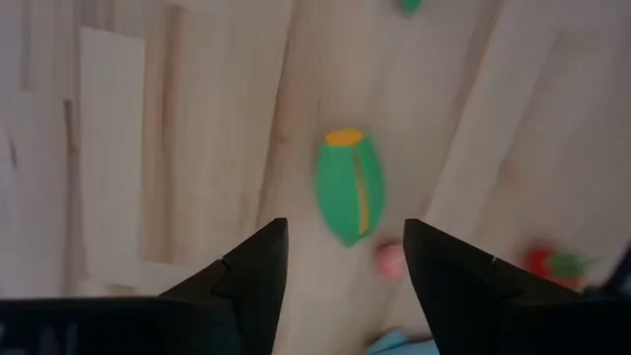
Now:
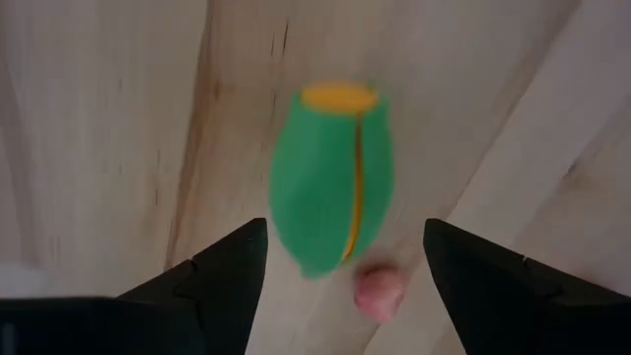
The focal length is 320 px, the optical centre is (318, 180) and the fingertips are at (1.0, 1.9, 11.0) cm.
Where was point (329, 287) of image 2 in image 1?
[359, 254]
